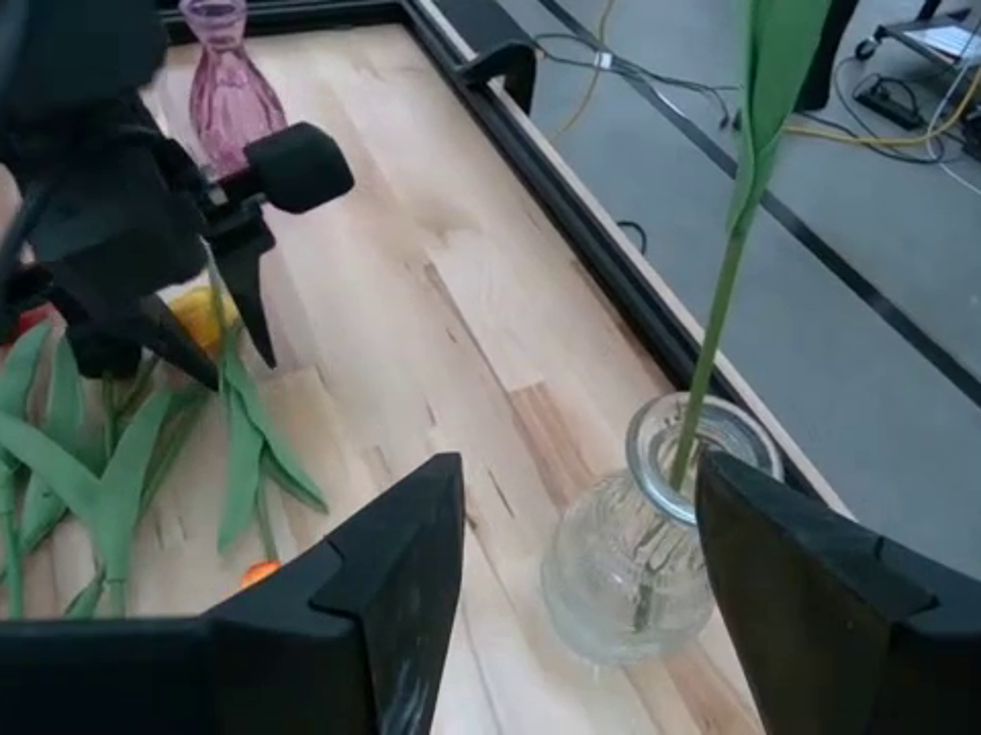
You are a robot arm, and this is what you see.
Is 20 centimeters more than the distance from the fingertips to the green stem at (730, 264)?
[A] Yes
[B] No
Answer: [A] Yes
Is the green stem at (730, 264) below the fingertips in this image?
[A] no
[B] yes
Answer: [A] no
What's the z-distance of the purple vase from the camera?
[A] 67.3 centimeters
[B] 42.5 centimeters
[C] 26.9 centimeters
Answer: [B] 42.5 centimeters
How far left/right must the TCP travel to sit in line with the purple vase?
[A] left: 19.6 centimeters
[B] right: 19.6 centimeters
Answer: [A] left: 19.6 centimeters
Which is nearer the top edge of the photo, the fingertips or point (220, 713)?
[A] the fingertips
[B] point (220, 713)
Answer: [A] the fingertips
